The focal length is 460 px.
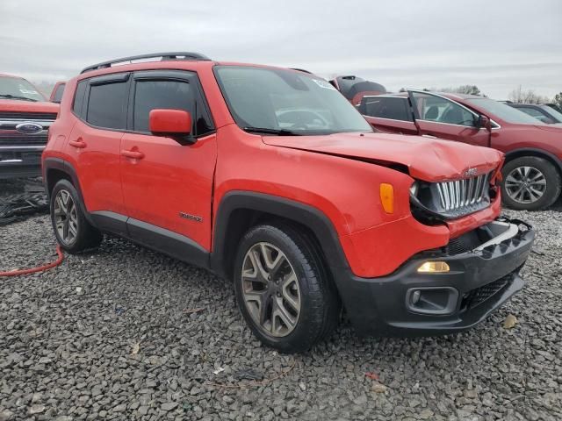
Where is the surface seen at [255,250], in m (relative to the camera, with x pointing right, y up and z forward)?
(-0.16, -0.25, 2.84)

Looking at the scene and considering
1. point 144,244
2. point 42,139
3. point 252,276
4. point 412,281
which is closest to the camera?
point 412,281

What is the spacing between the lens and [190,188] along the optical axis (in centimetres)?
313

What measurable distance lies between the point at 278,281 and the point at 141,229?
1.43 meters

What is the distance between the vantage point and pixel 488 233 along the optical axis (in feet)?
9.05

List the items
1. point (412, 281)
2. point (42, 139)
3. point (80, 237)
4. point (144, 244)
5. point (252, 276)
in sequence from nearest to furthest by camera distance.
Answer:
point (412, 281) → point (252, 276) → point (144, 244) → point (80, 237) → point (42, 139)

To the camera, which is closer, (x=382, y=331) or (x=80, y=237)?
(x=382, y=331)

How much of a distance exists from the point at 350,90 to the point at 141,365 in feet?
26.3

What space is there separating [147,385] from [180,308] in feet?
3.09

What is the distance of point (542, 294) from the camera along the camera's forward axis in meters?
3.63

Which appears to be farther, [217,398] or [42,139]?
[42,139]

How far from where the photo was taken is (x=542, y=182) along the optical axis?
21.7 ft

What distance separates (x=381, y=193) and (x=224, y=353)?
1435 millimetres

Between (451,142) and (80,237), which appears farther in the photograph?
(80,237)

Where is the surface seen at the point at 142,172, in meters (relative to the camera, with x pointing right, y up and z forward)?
(-1.06, 0.29, 3.49)

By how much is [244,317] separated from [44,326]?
1.42 metres

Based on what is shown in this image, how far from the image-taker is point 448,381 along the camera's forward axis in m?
2.57

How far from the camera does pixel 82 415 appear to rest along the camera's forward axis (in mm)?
2307

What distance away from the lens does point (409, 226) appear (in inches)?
87.7

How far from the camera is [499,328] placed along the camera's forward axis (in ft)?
10.2

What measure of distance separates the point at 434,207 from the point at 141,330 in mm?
2092

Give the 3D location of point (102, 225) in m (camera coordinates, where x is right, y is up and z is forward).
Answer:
(-1.62, -0.14, 4.12)

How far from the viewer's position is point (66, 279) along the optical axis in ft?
13.2
